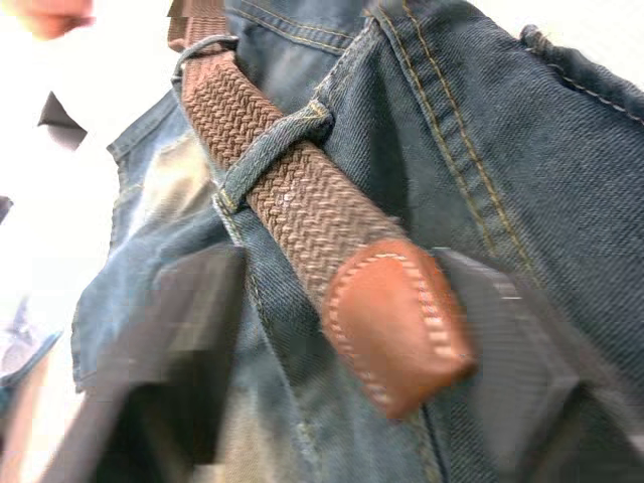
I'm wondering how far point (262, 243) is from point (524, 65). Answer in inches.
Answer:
3.6 inches
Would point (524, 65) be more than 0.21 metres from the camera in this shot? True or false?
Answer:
false
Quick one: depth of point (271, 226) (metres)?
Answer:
0.123 metres
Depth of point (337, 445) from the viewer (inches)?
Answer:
4.3 inches
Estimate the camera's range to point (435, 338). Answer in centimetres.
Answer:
7.8 centimetres
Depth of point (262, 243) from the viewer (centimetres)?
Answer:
12.9 centimetres
